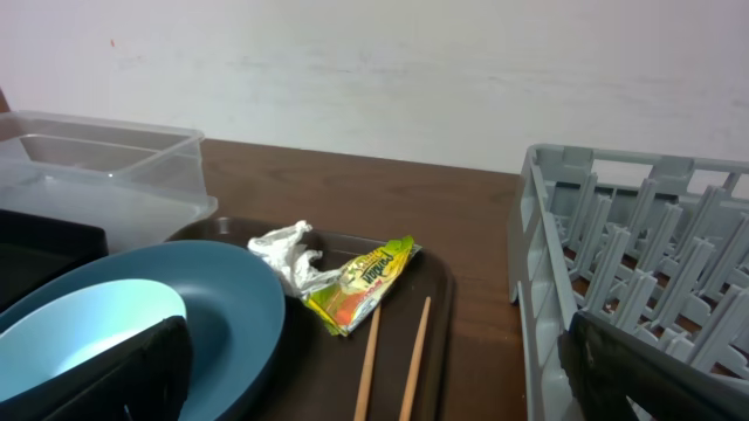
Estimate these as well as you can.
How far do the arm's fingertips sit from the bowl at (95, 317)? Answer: The separation between the fingertips and the bowl at (95, 317) measures 11.3 inches.
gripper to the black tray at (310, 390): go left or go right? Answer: Relative to the end effector, the black tray at (310, 390) falls on the left.
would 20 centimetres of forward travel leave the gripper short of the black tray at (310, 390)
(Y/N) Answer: N
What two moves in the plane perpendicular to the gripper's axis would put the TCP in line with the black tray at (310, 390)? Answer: Aligning the claw with the black tray at (310, 390) in the gripper frame takes 1.7 inches to the left and 6.0 inches down.
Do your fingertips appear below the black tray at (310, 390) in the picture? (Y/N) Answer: N.
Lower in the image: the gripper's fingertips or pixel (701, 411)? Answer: Pixel (701, 411) is lower in the image.
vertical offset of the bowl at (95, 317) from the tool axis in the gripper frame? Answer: In the end effector's frame, the vertical correction needed to align with the bowl at (95, 317) is 4.8 inches down.
